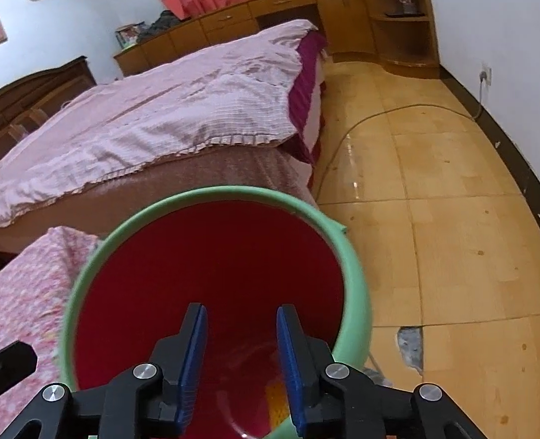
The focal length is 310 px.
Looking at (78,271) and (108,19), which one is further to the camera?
(108,19)

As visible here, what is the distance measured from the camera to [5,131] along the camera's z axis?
163.6cm

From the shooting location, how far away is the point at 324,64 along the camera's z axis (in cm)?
256.4

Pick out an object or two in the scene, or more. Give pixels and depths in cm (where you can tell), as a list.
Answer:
- tiled floor (451, 241): 84.5 cm
- cable (377, 114)

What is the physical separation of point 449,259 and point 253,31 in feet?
8.603

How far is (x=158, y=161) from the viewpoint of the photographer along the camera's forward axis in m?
0.717

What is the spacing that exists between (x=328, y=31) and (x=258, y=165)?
235.8 centimetres

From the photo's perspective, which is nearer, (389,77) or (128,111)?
(128,111)

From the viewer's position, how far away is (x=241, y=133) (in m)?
0.653

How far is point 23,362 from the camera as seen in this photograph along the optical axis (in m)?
0.104

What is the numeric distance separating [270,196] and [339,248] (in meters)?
0.085

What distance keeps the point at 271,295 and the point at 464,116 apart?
160.7 centimetres

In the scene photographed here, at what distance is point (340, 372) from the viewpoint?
3.00 inches

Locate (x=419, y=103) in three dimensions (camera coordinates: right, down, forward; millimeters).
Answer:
(892, -688, 1587)

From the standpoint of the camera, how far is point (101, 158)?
83.9cm

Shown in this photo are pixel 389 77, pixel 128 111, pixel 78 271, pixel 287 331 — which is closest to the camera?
pixel 287 331

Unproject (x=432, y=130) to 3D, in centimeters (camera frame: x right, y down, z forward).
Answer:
(80.5, -43.9, 133.1)

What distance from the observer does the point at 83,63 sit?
94.48 inches
